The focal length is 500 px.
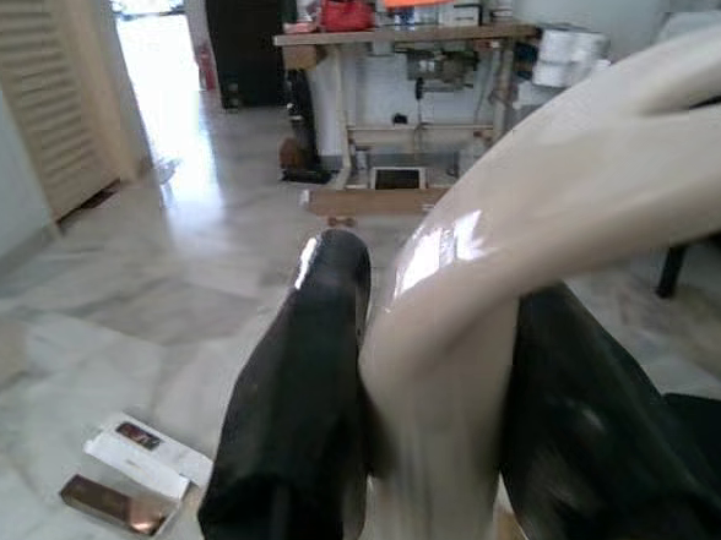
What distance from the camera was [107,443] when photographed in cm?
105.8

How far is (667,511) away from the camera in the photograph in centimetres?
6.4

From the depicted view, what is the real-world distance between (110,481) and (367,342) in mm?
1148

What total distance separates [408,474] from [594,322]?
3.5 centimetres

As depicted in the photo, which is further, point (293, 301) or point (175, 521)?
point (175, 521)

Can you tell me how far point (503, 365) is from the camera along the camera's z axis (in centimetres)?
6.4

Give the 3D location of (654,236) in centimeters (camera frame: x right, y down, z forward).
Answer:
(3.7, -0.4, 6.2)

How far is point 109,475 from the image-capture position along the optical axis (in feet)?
3.331

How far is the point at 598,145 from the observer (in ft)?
0.217

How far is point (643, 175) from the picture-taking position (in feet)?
0.199

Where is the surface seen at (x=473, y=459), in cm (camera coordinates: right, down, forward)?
(1.6, 2.7, 7.1)

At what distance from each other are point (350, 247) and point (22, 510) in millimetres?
1186

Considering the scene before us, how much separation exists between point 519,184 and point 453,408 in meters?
0.032

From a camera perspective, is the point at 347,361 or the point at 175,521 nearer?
the point at 347,361

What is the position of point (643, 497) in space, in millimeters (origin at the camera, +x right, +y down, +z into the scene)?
(37, 30, 65)

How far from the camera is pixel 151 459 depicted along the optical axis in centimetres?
101.1

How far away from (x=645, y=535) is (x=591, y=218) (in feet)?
0.138

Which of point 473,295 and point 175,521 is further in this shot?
point 175,521

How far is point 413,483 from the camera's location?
7.0cm

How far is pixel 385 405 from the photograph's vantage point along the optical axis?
0.063 meters
